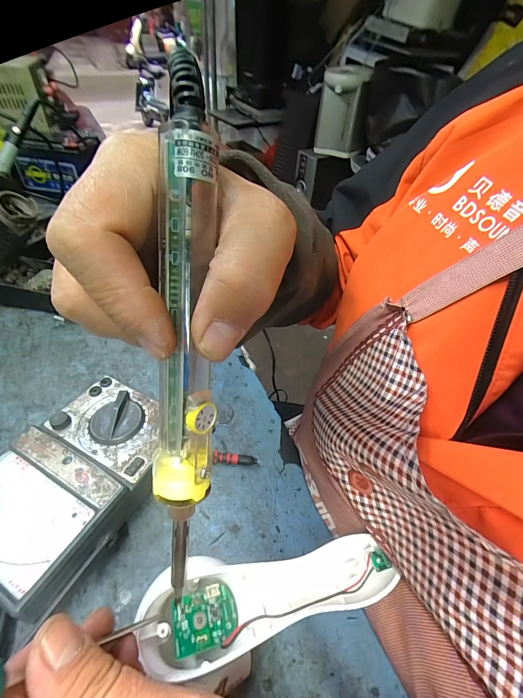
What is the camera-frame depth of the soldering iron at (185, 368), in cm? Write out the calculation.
Edge pixels: (188, 48), (178, 602)
Actual size across the view ≈ 21.8 cm
Size in pixels = √((188 − 178)² + (602 − 48)²) = 554 px
Focal length ≈ 320 px
Distance from the camera = focal length × actual size ÷ size in pixels = 320 × 21.8 ÷ 554 = 12.6 cm
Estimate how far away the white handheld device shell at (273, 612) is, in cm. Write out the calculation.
Edge pixels: (138, 658), (367, 534)
Actual size across the view ≈ 16.5 cm
Size in pixels = √((367 − 138)² + (658 − 534)²) = 260 px
Distance from the camera = focal length × actual size ÷ size in pixels = 320 × 16.5 ÷ 260 = 20.3 cm
